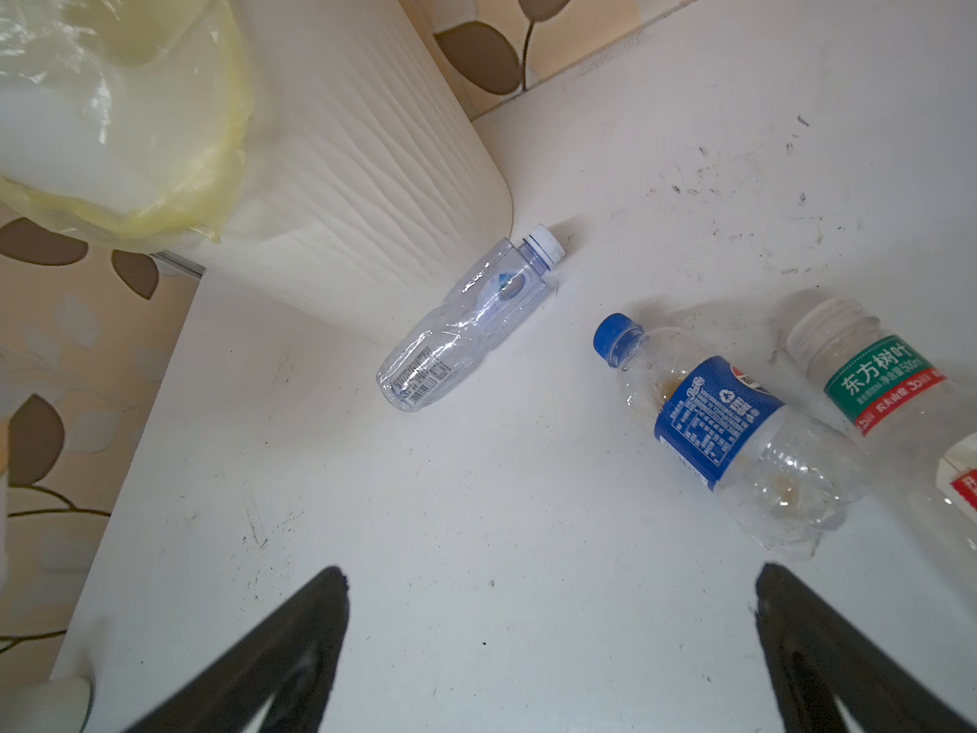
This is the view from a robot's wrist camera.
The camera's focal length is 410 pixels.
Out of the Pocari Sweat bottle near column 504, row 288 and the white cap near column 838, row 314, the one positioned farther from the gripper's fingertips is the Pocari Sweat bottle.
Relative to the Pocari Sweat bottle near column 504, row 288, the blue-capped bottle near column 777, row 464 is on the right in the image.
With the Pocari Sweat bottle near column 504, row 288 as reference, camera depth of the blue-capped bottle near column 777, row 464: closer.
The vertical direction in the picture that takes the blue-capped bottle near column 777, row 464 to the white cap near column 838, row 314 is up.
